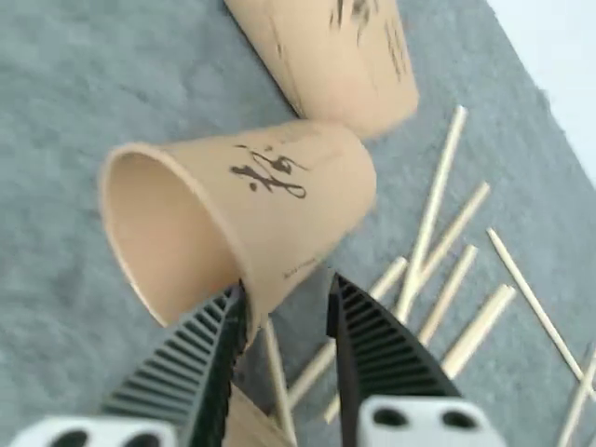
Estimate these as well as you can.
- Not the pixel distance, the real one: how far is the spot at (211, 356) from the spot at (28, 253)?
A. 59 mm B. 40 mm C. 87 mm D. 128 mm
- D
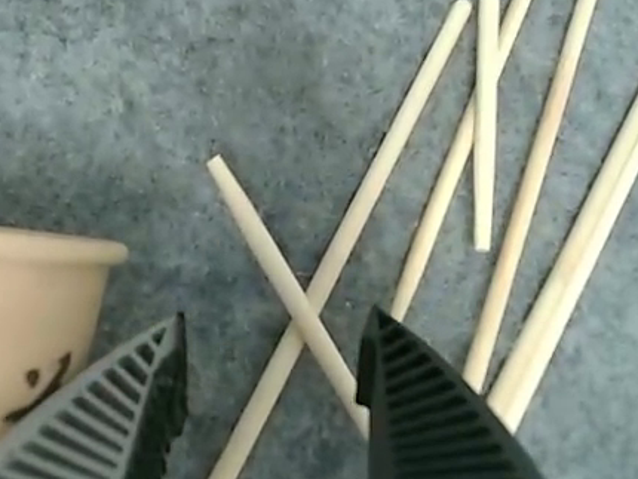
- Not the pixel distance, the real one: how far is the spot at (315, 122) from the spot at (235, 218)?
A. 19 mm B. 33 mm
- B
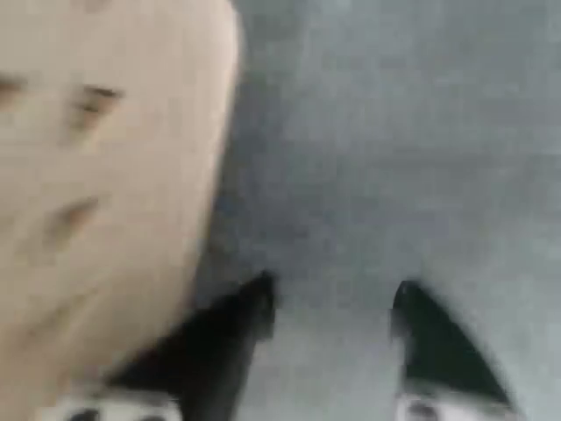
- Not the pixel distance, the real one: how far is the spot at (299, 140) from the spot at (336, 155)?
- 10 mm
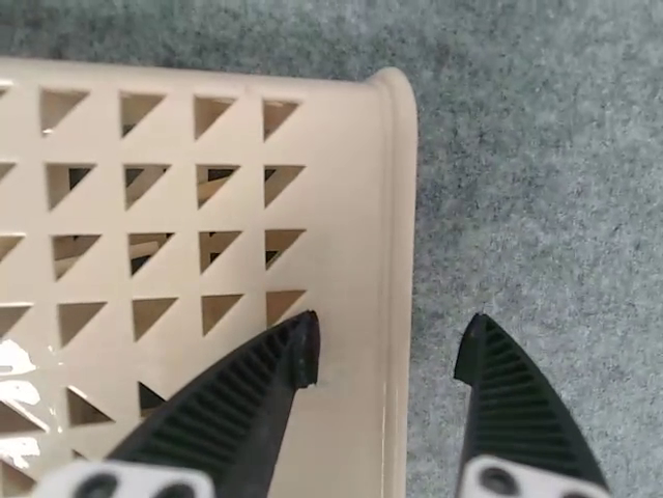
- Not the pixel distance, the real one: how far is the spot at (177, 88) from the spot at (289, 375)?
A. 83 mm B. 125 mm
- A
